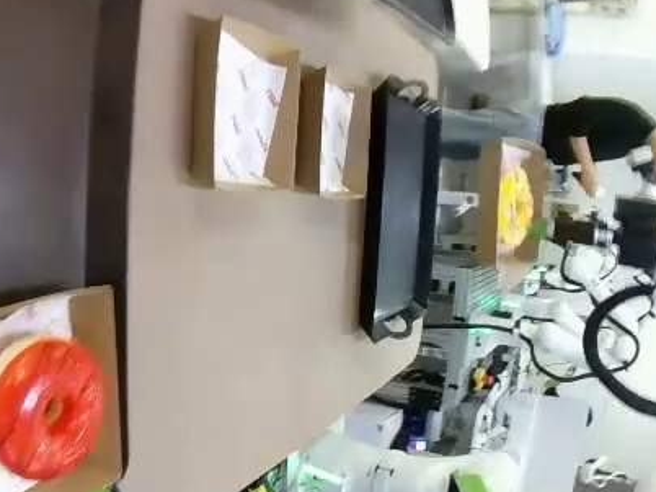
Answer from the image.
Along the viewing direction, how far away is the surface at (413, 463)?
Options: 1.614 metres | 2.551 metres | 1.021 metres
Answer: 1.021 metres
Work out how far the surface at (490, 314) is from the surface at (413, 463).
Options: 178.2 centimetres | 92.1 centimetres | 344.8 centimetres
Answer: 178.2 centimetres
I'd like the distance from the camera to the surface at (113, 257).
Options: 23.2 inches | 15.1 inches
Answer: 15.1 inches
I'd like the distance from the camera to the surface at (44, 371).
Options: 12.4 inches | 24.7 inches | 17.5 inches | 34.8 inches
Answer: 12.4 inches
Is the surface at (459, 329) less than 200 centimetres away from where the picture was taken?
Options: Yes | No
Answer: No
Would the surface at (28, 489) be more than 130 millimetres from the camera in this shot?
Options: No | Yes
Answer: Yes
